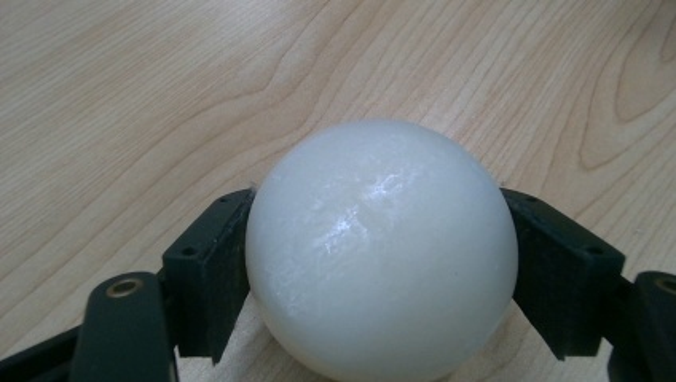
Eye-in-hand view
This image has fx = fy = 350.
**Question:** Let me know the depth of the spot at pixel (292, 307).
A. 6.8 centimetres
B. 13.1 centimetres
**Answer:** A.

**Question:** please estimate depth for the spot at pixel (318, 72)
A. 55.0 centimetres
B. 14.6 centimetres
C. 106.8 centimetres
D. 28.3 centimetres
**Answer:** B.

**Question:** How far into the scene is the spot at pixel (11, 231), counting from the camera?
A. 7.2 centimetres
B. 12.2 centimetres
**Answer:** B.

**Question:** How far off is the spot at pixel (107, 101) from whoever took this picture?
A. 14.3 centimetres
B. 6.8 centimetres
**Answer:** A.

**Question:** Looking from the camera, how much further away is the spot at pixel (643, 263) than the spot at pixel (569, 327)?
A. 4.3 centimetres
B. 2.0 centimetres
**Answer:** A.

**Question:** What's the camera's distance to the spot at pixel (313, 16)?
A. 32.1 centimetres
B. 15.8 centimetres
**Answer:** B.

